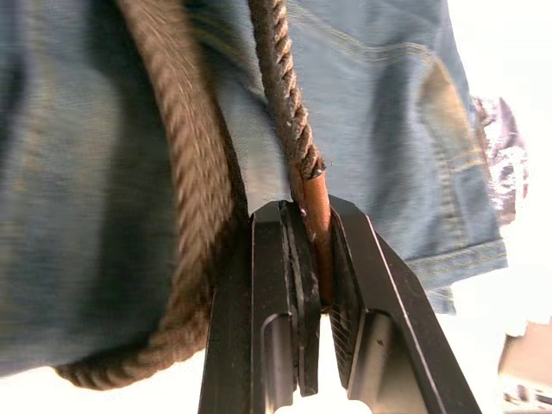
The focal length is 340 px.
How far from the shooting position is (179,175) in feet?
0.263

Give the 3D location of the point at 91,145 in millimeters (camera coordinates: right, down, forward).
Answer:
(-53, -17, 97)

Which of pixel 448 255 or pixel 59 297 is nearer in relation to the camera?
pixel 59 297

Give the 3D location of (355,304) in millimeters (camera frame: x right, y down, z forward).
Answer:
(14, 18, 60)

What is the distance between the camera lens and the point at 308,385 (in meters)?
0.069

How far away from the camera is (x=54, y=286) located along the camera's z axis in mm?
87

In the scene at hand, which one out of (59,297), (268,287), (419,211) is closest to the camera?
(268,287)

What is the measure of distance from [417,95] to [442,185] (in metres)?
0.068

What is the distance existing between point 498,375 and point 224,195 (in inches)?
23.47

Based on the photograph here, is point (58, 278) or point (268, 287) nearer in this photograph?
point (268, 287)

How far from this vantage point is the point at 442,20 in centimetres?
25.7

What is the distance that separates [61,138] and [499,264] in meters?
0.275

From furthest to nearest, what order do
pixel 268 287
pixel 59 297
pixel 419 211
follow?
pixel 419 211 → pixel 59 297 → pixel 268 287

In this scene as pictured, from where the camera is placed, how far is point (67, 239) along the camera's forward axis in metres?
0.091

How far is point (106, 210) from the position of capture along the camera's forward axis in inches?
3.77

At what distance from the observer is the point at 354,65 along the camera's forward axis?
225 millimetres

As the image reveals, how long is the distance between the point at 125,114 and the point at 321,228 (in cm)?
7.0

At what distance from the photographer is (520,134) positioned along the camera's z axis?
49.6cm

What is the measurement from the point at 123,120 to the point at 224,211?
48 millimetres

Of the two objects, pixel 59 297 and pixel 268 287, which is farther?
pixel 59 297

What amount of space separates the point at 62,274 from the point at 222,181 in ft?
0.162

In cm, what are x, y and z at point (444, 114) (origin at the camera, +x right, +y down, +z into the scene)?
(12.7, -6.8, 25.5)

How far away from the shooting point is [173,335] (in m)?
0.072
